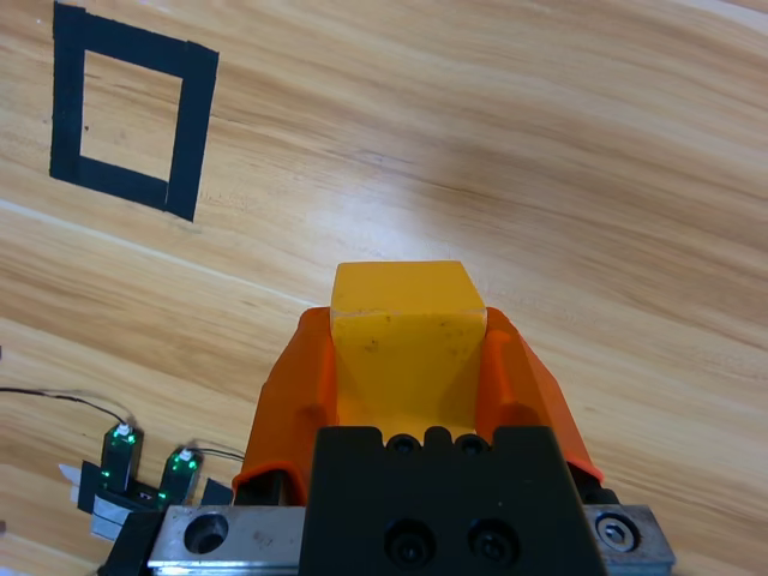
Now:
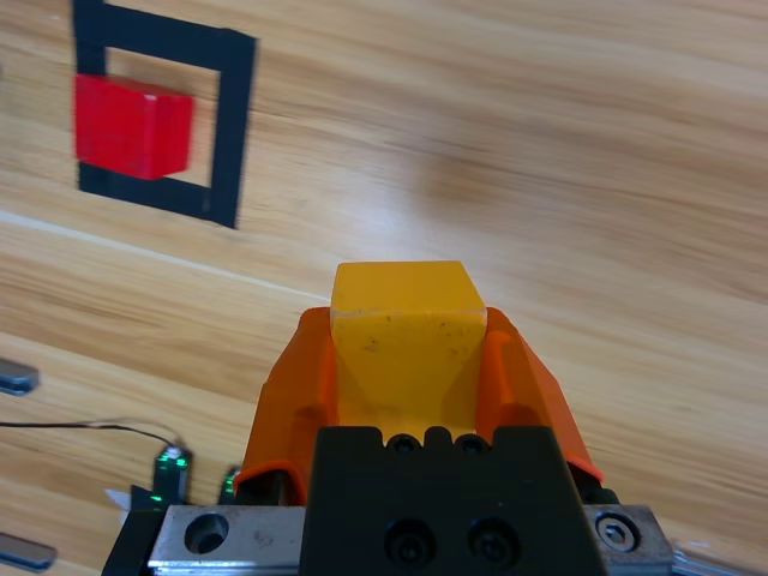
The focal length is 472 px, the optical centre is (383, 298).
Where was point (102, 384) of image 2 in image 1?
[61, 361]
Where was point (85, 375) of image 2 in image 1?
[45, 351]
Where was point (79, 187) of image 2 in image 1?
[50, 174]
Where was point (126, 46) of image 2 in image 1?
[100, 50]
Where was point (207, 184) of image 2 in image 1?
[167, 179]
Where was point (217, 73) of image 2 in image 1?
[179, 80]
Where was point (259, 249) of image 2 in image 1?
[212, 240]
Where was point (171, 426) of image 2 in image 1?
[123, 403]
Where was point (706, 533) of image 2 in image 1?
hidden
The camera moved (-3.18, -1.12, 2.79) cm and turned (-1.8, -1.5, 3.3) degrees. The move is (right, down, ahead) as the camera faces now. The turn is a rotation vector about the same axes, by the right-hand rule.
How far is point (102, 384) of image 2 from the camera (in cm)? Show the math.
Match in image 1: (61, 361)
Lens distortion: small
Without the rotation = (61, 361) rotated by (1.8, 1.5, -3.3) degrees = (84, 363)
Disparity in y = 363 − 384 = -21 px
Pixels from centre = 363 − 298 = 65 px
Depth = (focal length × move down − pixels from centre × move ahead) ÷ disparity = (472 × (-1.12) − 65 × 2.79) ÷ (-21) = (-528.64 − 181.35) ÷ (-21) = -709.99 ÷ (-21) = 33.8 cm
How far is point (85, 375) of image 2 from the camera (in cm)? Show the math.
Match in image 1: (45, 351)
Lens distortion: small
Without the rotation = (45, 351) rotated by (1.8, 1.5, -3.3) degrees = (68, 354)
Disparity in y = 354 − 375 = -21 px
Pixels from centre = 354 − 298 = 56 px
Depth = (focal length × move down − pixels from centre × move ahead) ÷ disparity = (472 × (-1.12) − 56 × 2.79) ÷ (-21) = (-528.64 − 156.24) ÷ (-21) = -684.88 ÷ (-21) = 32.6 cm
